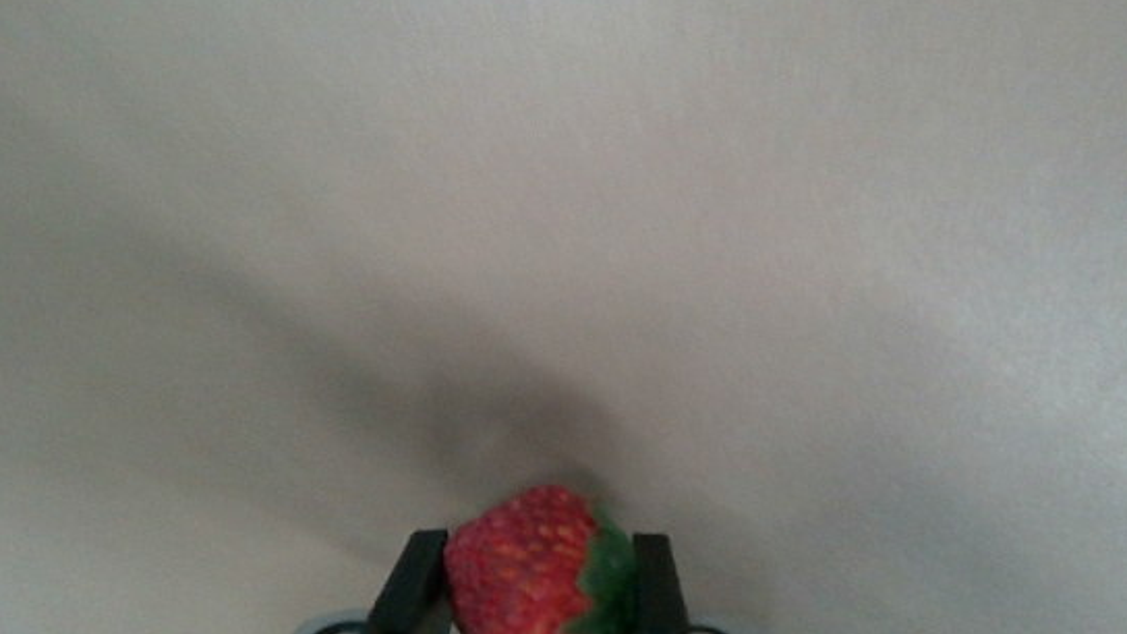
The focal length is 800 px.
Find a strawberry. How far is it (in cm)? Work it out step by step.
Position in the image: (539, 570)
Edge pixels: (452, 600), (632, 567)
Size in the image = √((632 - 452)² + (600 - 567)²) = 183 px
Real size ≈ 3.0 cm
Depth = focal length · real size / size in the image = 800 · 3.0 / 183 = 13.1 cm
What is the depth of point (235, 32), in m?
0.155
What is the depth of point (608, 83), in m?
0.155
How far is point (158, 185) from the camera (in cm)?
16.1
